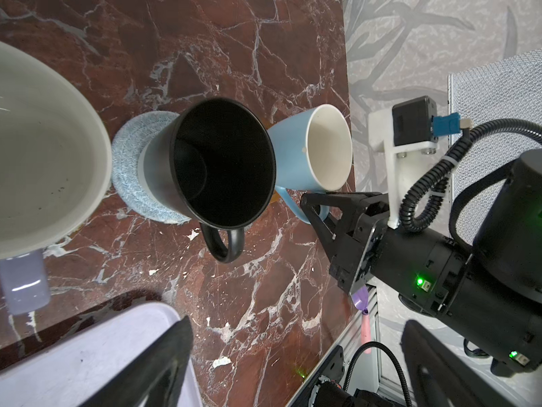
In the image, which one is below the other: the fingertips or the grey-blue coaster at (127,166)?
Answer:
the fingertips
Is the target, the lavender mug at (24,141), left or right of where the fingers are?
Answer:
left
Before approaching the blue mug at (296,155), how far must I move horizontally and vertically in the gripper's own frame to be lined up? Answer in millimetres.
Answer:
1 millimetre to the right, 26 millimetres up
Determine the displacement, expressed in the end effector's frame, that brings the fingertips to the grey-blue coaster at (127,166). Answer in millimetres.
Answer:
150 millimetres to the left, 23 millimetres up, 133 millimetres forward
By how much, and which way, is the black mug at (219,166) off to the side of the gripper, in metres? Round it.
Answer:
0.08 metres to the left
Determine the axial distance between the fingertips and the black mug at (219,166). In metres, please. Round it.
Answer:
approximately 0.17 metres
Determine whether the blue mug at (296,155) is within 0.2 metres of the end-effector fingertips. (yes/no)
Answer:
yes
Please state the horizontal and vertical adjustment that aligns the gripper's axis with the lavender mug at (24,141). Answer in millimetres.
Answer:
188 millimetres to the left, 52 millimetres up
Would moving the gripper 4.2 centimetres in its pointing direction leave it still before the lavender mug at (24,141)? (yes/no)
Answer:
yes
